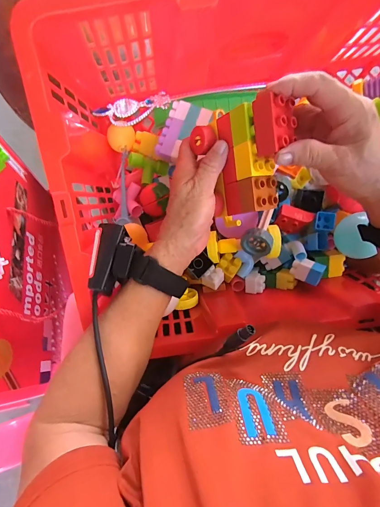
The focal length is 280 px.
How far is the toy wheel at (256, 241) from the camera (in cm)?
35.6
